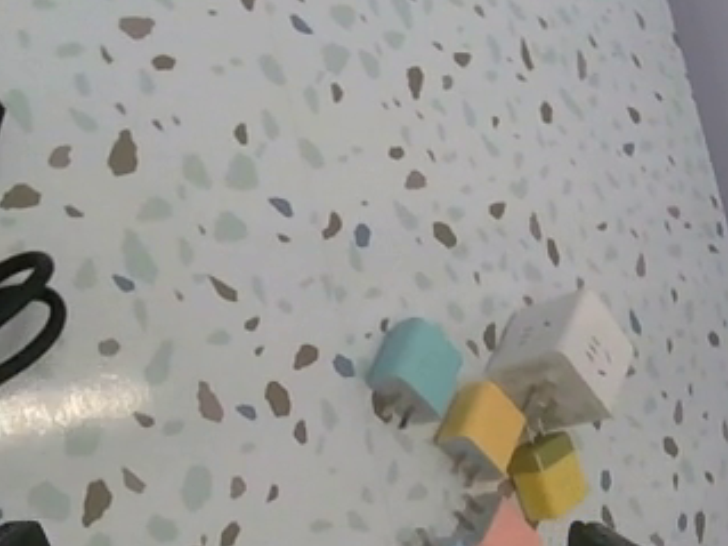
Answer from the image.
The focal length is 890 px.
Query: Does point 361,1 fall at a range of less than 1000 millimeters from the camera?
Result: yes
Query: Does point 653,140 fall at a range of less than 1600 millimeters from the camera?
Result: yes
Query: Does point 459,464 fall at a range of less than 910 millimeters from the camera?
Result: yes
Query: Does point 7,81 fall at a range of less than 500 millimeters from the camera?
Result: yes
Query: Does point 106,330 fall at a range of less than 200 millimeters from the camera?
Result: no
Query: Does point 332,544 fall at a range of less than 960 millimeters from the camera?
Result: yes
